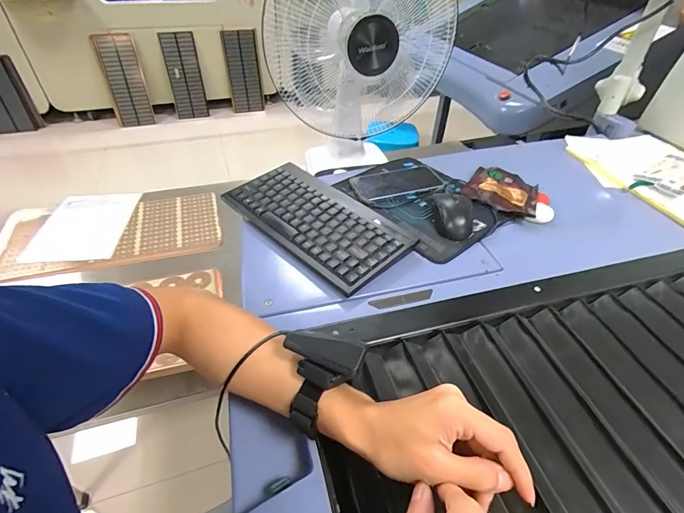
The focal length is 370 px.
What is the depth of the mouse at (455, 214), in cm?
58.1
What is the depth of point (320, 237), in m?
0.553
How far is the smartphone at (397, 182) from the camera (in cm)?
67.1
